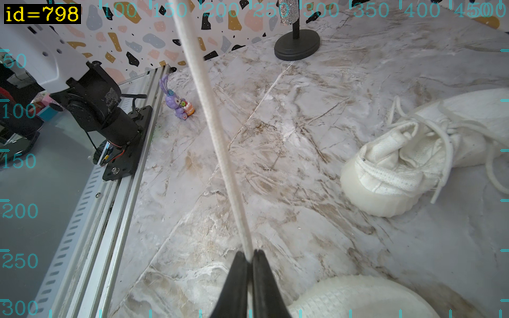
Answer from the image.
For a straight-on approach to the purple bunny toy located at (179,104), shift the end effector 6.4 inches to the left and 0.4 inches up.
